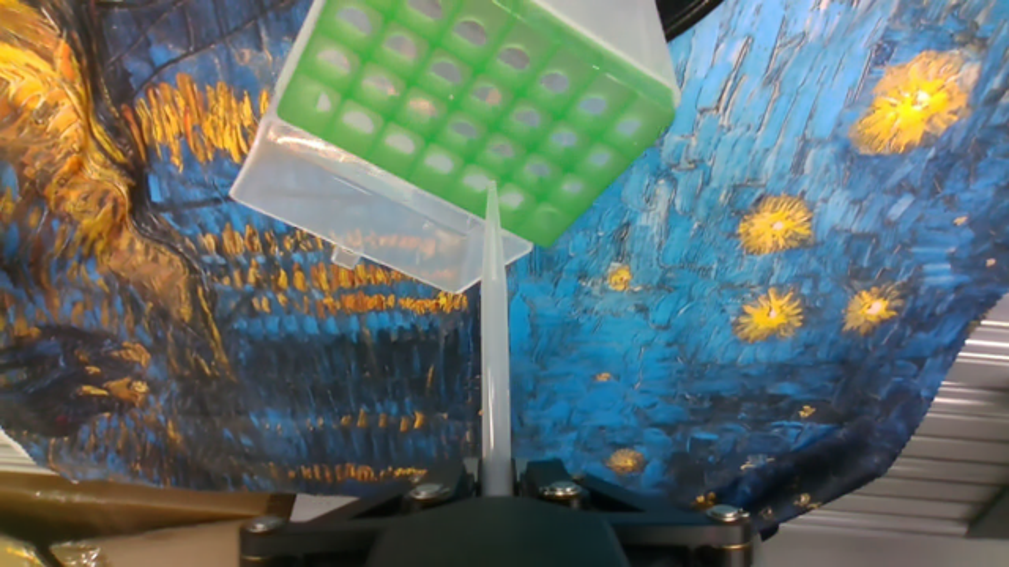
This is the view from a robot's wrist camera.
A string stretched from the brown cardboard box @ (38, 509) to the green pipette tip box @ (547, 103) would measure 1204 mm.
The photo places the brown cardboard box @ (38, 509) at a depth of 1101 mm.
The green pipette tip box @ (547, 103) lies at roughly 250 mm from the camera.
